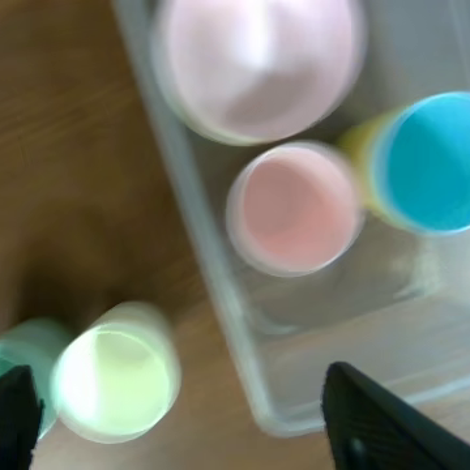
**If the pink cup at (295,214) were shoved sideways into the teal cup at (31,345), which side of the pink cup at (295,214) would take the hit, right or left, as the camera sees it?
A: left
B: right**
A

**A tight bounding box around the teal cup at (31,345) must grow to also include the pink cup at (295,214). Which side edge has to be pushed outward, the left or right one?
A: right
B: left**
A

**If a hand at the photo's centre reaches for the container at (119,370), does it go left or right?
A: left
B: right**
A

**As a diptych made by cutting this image in two, which panel omits the container at (119,370), left or right?
A: left
B: right**
B

